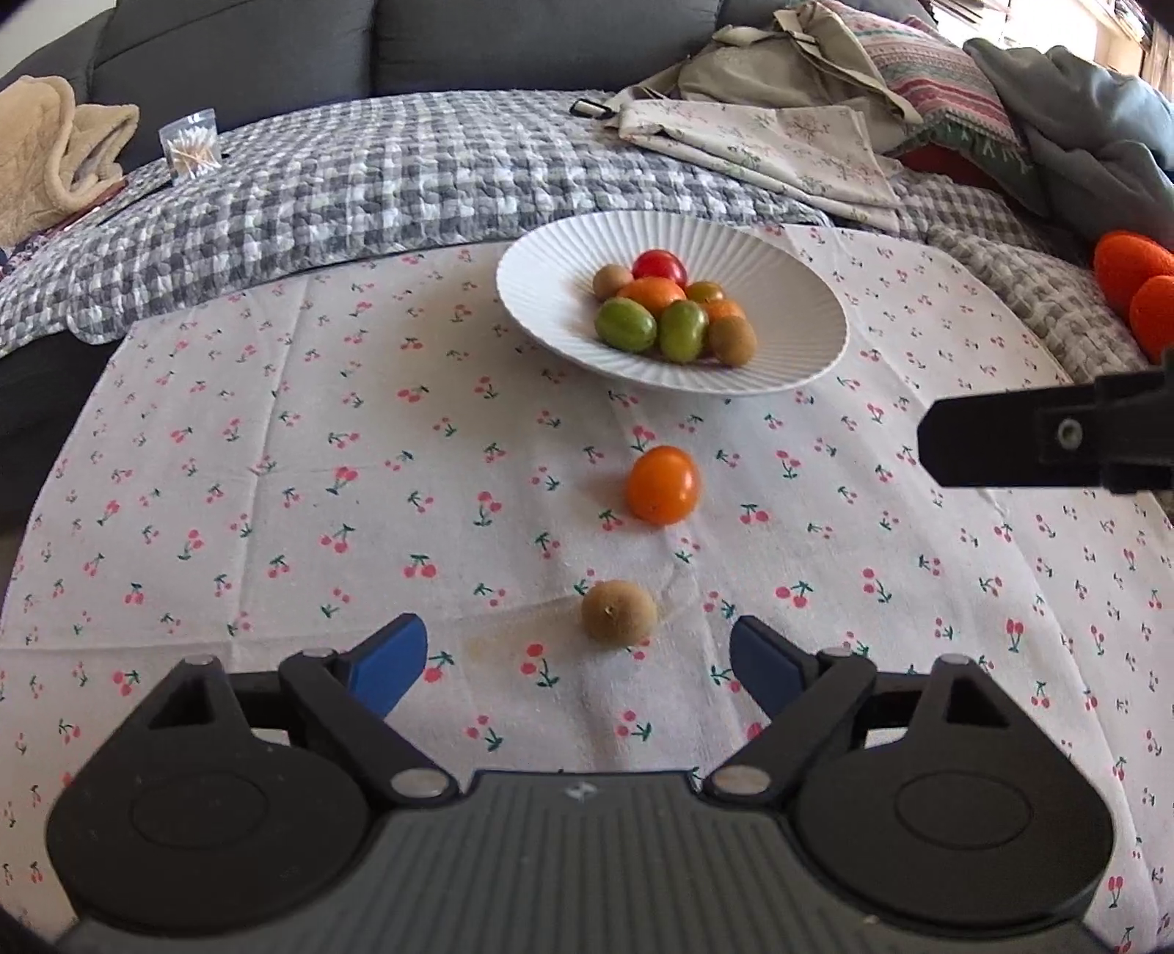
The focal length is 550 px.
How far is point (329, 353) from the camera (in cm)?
31.7
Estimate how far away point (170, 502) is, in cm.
23.6
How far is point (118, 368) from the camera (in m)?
0.310
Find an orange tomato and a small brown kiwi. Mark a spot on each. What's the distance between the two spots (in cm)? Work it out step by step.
Orange tomato: pixel (662, 485), depth ≈ 23.2 cm
Small brown kiwi: pixel (618, 611), depth ≈ 19.4 cm
Difference across the image ≈ 5.1 cm
Depth difference = 23.2 − 19.4 = 3.8 cm
Distance = √(difference across the image² + depth difference²) = √(5.1² + 3.8²) = 6.4 cm
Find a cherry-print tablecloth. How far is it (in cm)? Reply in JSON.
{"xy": [294, 514], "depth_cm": 23.9}
